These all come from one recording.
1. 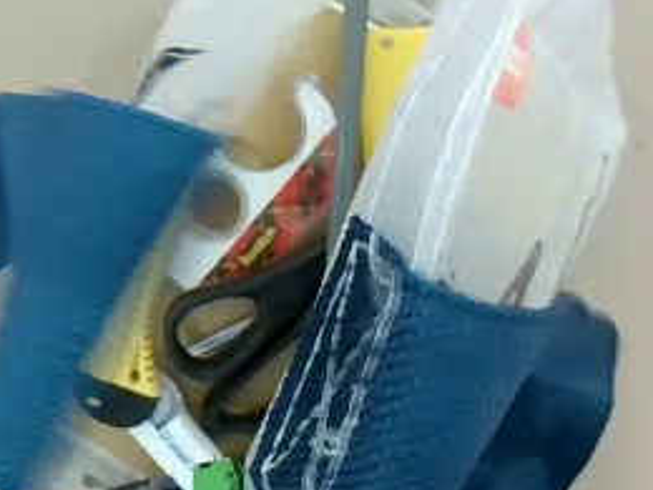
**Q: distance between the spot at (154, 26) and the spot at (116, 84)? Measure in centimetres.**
2.8 centimetres

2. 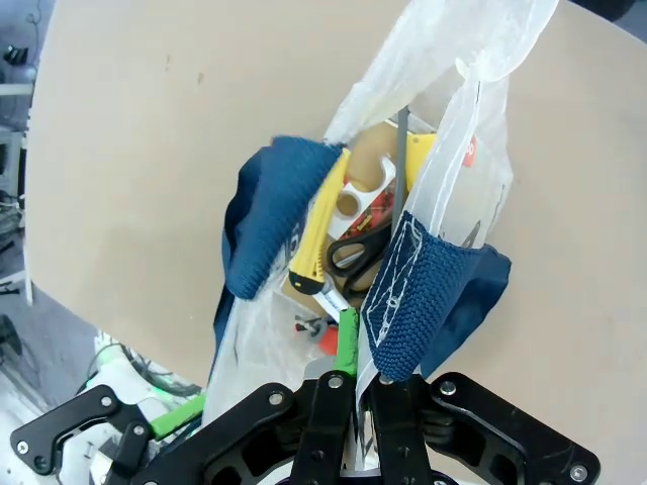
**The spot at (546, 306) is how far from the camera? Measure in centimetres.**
33.2 centimetres

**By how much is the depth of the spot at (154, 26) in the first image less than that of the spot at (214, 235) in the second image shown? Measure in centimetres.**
6.0 centimetres

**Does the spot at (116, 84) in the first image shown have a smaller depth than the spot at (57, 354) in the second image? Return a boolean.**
true

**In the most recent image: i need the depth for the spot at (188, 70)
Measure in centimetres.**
36.5 centimetres

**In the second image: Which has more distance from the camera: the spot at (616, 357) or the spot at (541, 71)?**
the spot at (616, 357)

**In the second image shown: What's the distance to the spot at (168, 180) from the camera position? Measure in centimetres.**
40.7 centimetres

